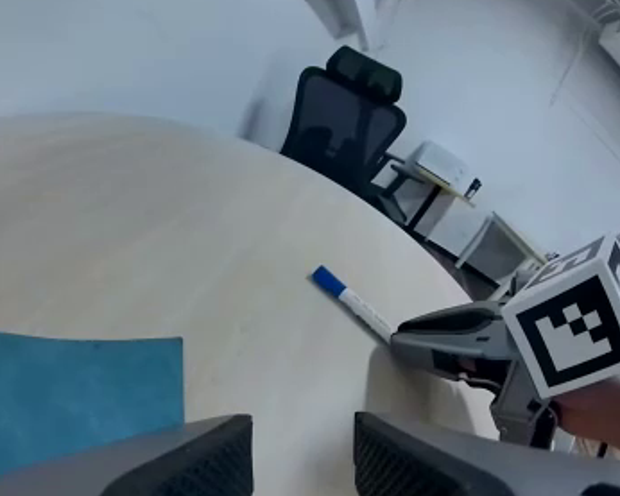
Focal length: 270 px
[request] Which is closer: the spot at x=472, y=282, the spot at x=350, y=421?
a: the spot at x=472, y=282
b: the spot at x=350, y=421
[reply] b
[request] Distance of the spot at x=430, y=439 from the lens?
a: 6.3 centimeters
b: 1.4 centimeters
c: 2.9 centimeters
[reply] a
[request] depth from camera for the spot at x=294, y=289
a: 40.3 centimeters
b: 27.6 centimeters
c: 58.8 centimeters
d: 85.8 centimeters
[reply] b
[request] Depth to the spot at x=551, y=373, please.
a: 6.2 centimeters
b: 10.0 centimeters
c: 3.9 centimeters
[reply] b
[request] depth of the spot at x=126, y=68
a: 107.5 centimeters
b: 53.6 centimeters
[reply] b
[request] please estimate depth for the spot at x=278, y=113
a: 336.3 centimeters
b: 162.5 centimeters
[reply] b
